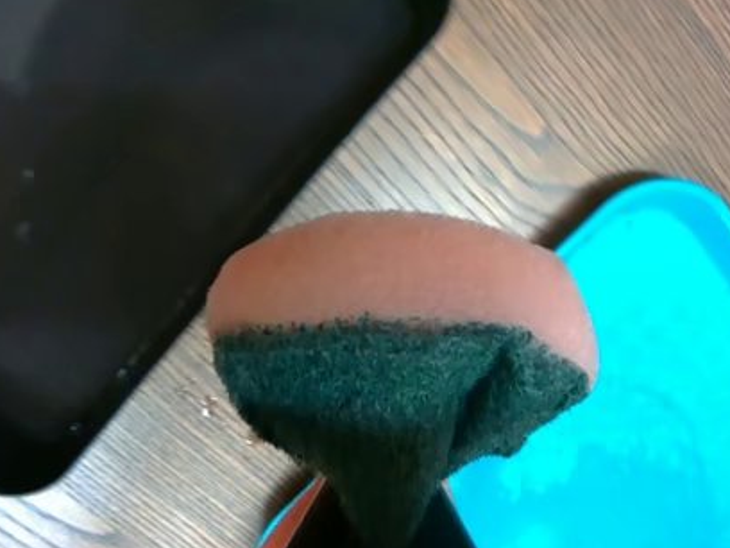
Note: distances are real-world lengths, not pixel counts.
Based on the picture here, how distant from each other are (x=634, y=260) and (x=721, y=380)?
0.304 ft

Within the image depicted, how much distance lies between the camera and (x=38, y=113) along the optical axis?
0.237 metres

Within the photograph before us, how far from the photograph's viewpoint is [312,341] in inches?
2.44

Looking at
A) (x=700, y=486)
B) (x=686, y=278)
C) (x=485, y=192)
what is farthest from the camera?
(x=700, y=486)

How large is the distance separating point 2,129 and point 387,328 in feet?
0.780

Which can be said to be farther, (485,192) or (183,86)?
(485,192)

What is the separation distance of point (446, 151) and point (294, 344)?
22.1 centimetres

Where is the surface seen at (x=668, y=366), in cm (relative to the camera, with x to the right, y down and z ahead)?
(16.3, 5.0, 30.7)

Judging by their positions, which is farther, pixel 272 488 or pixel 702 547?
pixel 702 547

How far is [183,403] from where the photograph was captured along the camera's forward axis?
0.272m

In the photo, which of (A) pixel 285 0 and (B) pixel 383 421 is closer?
(B) pixel 383 421

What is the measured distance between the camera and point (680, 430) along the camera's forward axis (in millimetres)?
315

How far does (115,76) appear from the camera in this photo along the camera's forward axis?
0.782ft

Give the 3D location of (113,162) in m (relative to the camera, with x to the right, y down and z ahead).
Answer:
(-0.104, -0.046, 0.244)

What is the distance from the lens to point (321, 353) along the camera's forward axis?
62mm

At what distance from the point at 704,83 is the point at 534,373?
0.280m

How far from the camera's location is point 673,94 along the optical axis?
280mm

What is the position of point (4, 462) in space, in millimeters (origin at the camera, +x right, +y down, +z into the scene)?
(-150, 78, 241)

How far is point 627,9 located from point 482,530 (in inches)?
10.69

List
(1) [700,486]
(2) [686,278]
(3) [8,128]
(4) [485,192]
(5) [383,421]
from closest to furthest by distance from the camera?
(5) [383,421] < (3) [8,128] < (4) [485,192] < (2) [686,278] < (1) [700,486]

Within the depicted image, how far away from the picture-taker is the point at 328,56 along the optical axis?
0.248 metres

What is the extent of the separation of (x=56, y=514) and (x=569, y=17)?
33.3 centimetres

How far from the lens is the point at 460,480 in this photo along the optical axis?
0.987 feet
